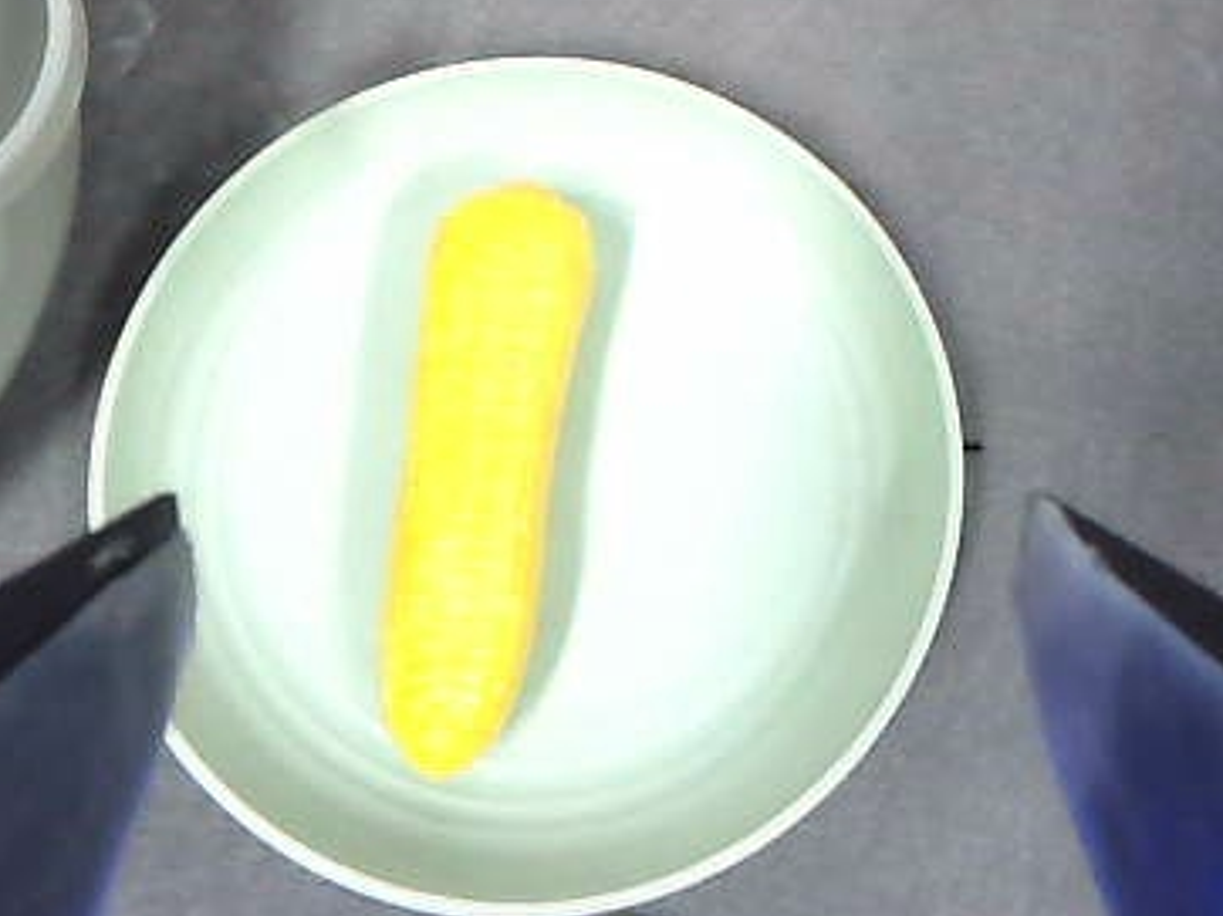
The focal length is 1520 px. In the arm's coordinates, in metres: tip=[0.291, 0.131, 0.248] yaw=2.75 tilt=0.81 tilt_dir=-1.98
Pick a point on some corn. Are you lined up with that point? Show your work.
Corn: pixel (508, 278)
Where the gripper would land, going straight down: (576, 793)
Gap right in the image ≈ -0.019 m
Gap up in the image ≈ 0.108 m
Image right, in the arm's axes = (cos(yaw), sin(yaw)) = (cos(2.75), sin(2.75)) = (-0.924, 0.382)
Image up, in the arm's axes = (-sin(yaw), cos(yaw)) = (-0.382, -0.924)
Move = gap right · image right + gap up · image up = -0.019 · (-0.924, 0.382) + 0.108 · (-0.382, -0.924) = (-0.024, -0.107) m
Target = tip + move = (0.291, 0.131) + (-0.024, -0.107) = (0.267, 0.024) m
Length of the move = √((-0.024)² + (-0.107)²) = 0.110 m
Lined up (within 0.02 m)? 0.110 ≥ 0.02, so no
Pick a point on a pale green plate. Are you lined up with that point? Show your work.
Pale green plate: pixel (758, 512)
Where the gripper would land, going straight down: (576, 793)
Gap right in the image ≈ 0.043 m
Gap up in the image ≈ 0.064 m
Image right, in the arm's axes = (cos(yaw), sin(yaw)) = (cos(2.75), sin(2.75)) = (-0.924, 0.382)
Image up, in the arm's axes = (-sin(yaw), cos(yaw)) = (-0.382, -0.924)
Move = gap right · image right + gap up · image up = 0.043 · (-0.924, 0.382) + 0.064 · (-0.382, -0.924) = (-0.064, -0.043) m
Target = tip + move = (0.291, 0.131) + (-0.064, -0.043) = (0.227, 0.088) m
Length of the move = √((-0.064)² + (-0.043)²) = 0.077 m
Lined up (within 0.02 m)? 0.077 ≥ 0.02, so no
